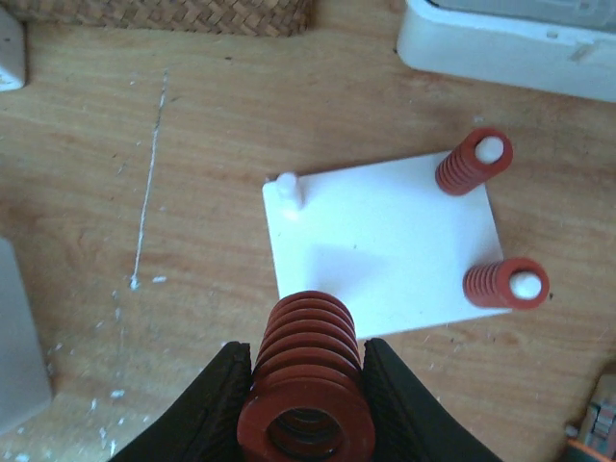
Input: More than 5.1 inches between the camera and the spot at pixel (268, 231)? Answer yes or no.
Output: Yes.
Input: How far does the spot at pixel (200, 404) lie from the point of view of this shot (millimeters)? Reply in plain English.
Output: Looking through the camera, the spot at pixel (200, 404) is about 62 millimeters away.
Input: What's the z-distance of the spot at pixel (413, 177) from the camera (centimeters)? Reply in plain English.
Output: The camera is separated from the spot at pixel (413, 177) by 27.2 centimeters.
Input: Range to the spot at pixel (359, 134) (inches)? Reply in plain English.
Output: The camera is separated from the spot at pixel (359, 134) by 11.6 inches.
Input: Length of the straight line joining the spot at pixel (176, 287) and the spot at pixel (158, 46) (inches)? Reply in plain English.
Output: Going straight from the spot at pixel (176, 287) to the spot at pixel (158, 46) covers 7.9 inches.
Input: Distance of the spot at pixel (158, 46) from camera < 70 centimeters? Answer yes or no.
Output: Yes.
